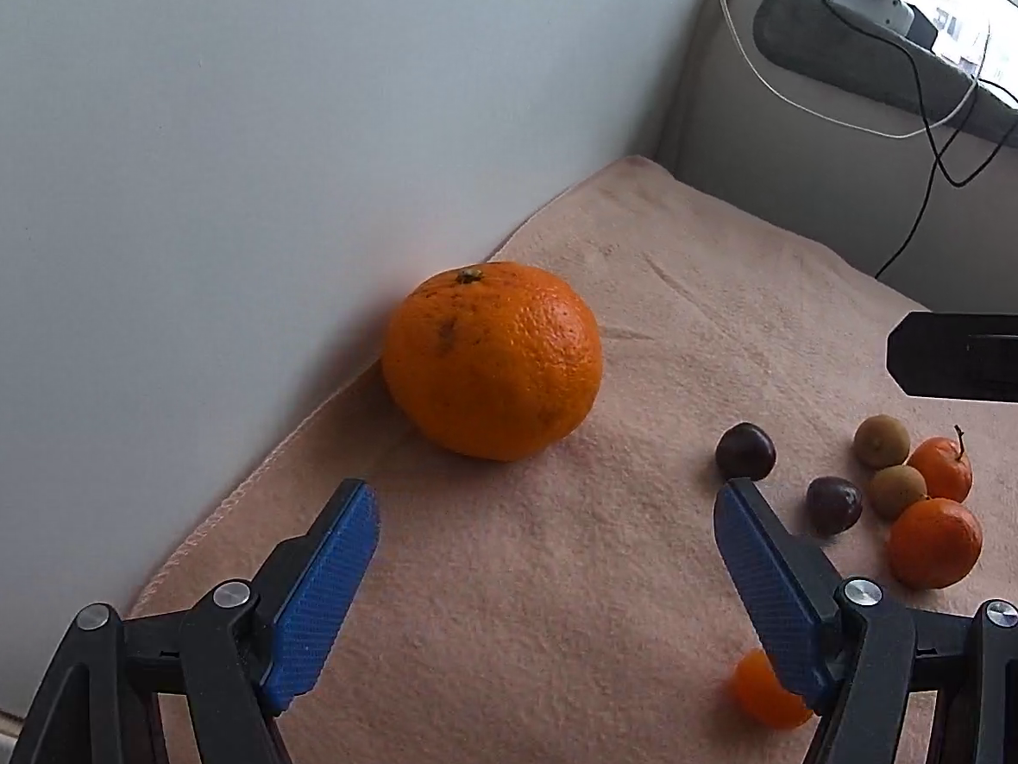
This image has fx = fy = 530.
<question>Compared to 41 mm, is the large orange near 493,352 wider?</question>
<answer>Yes</answer>
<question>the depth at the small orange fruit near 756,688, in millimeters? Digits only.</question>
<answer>117</answer>
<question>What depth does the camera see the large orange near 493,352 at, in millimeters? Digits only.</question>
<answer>148</answer>
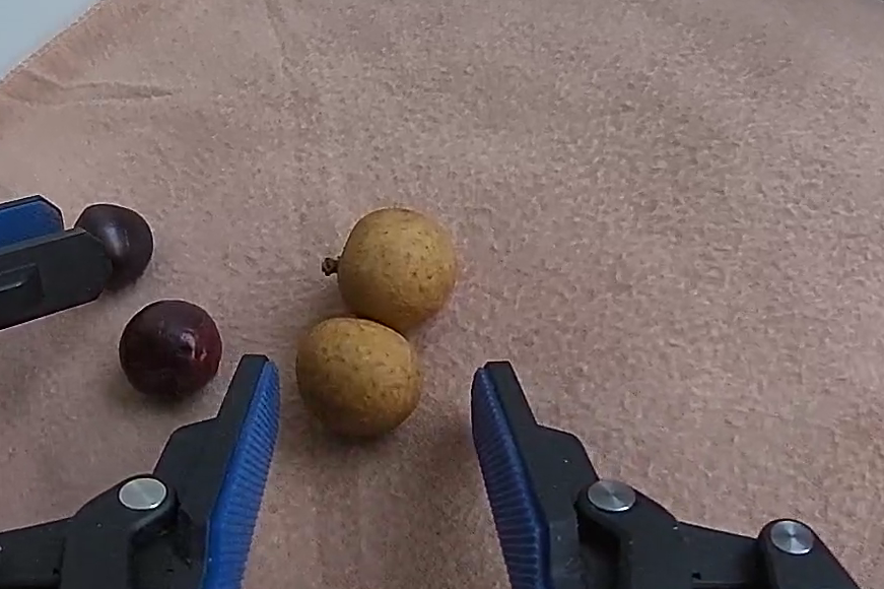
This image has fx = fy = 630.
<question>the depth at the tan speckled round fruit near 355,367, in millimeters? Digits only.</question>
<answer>119</answer>
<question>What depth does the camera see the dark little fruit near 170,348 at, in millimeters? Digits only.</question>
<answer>134</answer>
